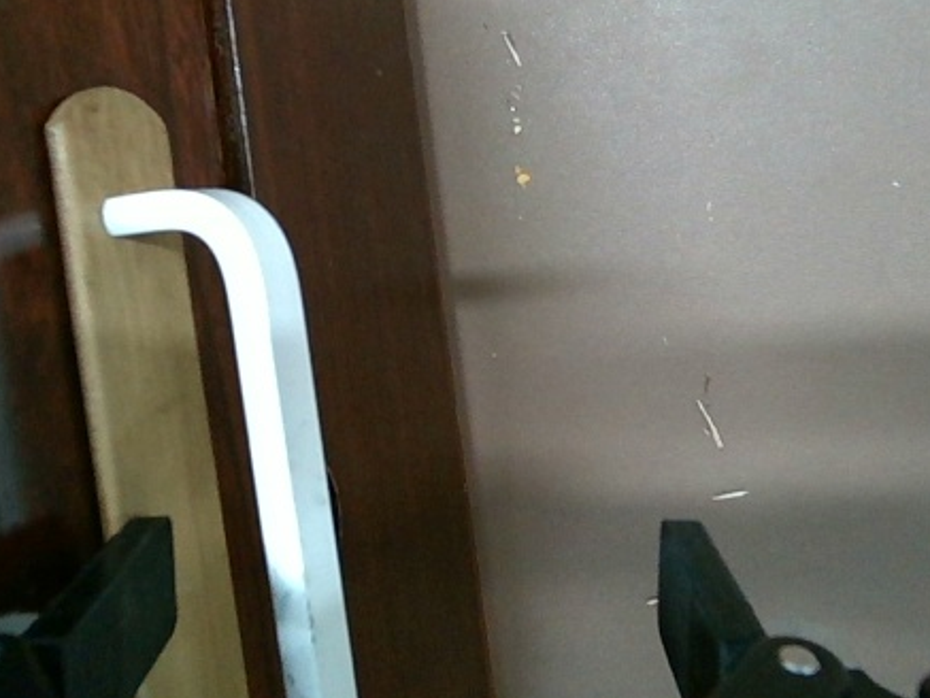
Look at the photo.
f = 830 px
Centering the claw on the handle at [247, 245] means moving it 2.7 cm left and 6.1 cm up.
